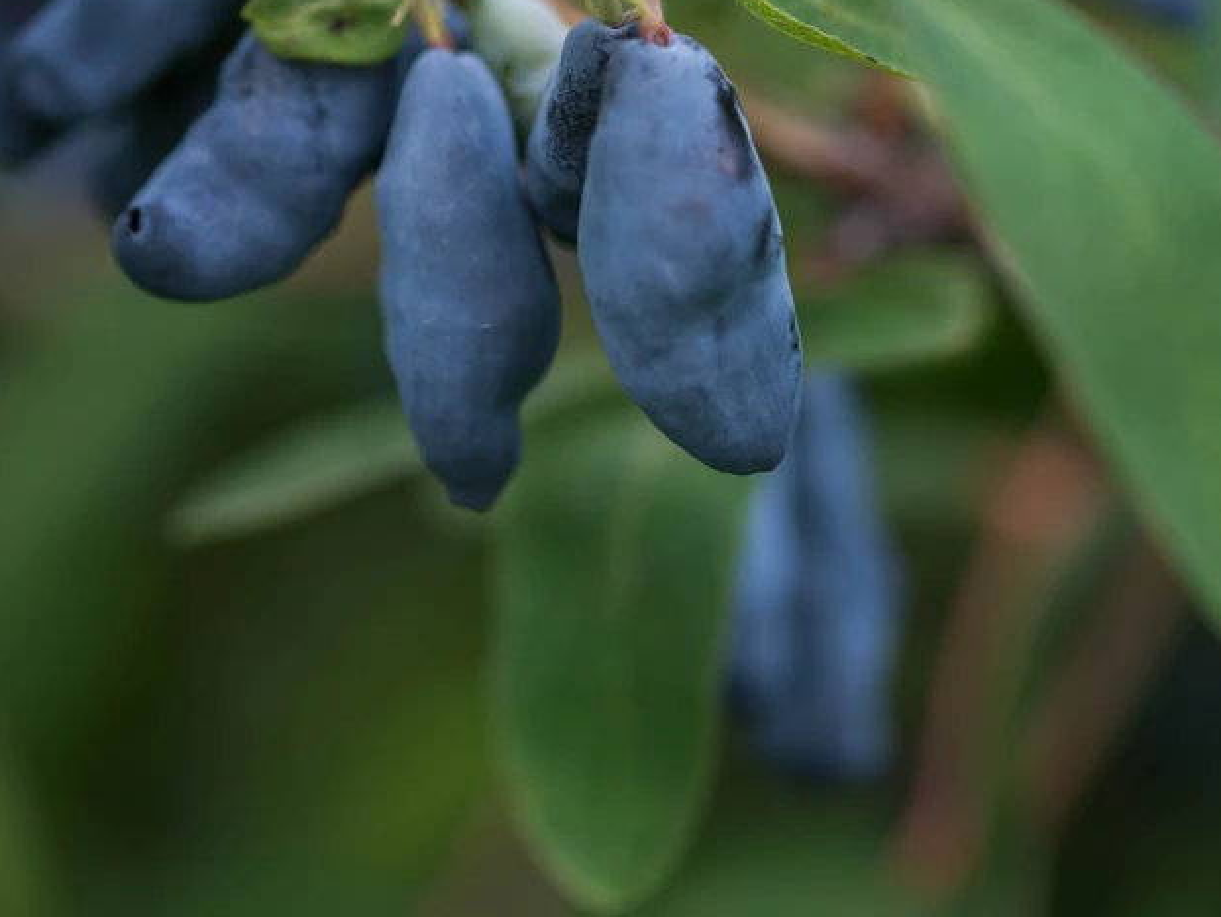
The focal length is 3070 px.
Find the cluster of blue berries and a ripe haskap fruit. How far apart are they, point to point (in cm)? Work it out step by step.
Cluster of blue berries: pixel (405, 126), depth ≈ 12.7 cm
Ripe haskap fruit: pixel (460, 277), depth ≈ 12.4 cm
Gap across the image ≈ 0.7 cm
Depth gap = 12.7 − 12.4 = 0.3 cm
Total distance = √(gap across the image² + depth gap²) = √(0.7² + 0.3²) = 0.8 cm
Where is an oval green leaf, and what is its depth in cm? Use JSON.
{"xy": [1110, 260], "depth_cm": 14.3}
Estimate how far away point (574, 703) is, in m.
0.172
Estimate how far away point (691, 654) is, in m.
0.172
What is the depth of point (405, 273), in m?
0.125
